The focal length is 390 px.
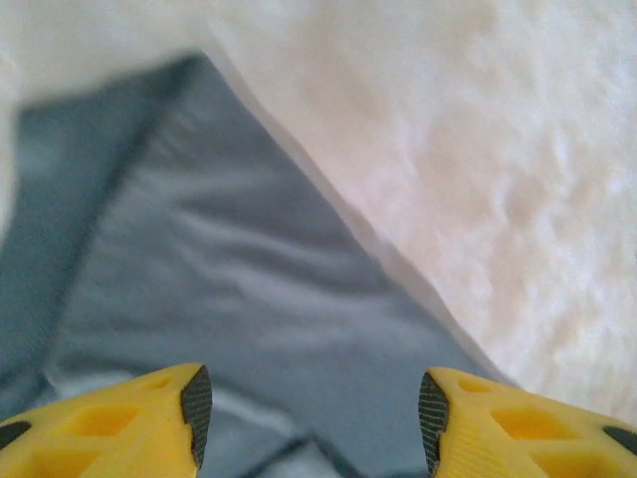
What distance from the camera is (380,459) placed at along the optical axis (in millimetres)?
245

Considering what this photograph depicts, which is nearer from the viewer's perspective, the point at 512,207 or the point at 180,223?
the point at 180,223

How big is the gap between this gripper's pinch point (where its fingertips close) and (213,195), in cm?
8.9

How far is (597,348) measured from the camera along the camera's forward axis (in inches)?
13.37

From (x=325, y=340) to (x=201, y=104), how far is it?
0.406ft

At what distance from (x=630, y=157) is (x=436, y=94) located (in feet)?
0.636

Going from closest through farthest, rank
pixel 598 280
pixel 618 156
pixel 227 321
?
pixel 227 321, pixel 618 156, pixel 598 280

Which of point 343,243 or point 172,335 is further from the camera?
point 343,243

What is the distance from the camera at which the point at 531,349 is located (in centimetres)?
29.0

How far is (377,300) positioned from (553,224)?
0.473ft

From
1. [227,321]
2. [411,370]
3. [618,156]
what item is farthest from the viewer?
[618,156]

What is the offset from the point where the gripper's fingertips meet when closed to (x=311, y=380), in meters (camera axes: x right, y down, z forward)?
(-0.001, 0.037, 0.108)

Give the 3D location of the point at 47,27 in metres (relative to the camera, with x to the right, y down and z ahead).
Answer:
(-0.080, -0.065, 0.117)

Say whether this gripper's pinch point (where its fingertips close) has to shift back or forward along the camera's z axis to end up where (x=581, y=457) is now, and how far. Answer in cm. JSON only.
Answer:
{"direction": "back", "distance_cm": 3.5}

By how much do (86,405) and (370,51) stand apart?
16.1 cm

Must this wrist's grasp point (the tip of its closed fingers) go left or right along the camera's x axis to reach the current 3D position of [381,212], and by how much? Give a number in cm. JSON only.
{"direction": "right", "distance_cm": 3.3}

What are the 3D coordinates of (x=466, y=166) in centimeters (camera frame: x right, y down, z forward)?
(8.3, -4.0, 20.9)

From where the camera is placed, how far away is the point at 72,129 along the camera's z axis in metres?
0.126

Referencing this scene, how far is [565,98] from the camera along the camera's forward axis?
0.755 feet

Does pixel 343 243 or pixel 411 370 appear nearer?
pixel 343 243

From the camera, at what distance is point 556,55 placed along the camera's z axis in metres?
0.217

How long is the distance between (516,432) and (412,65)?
0.515 ft

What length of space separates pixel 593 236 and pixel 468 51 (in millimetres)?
186

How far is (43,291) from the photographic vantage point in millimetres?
135

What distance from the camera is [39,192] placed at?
12.7 cm

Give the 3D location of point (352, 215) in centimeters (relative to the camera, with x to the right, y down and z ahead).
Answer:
(1.9, -1.3, 18.5)

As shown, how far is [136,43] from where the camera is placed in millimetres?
128
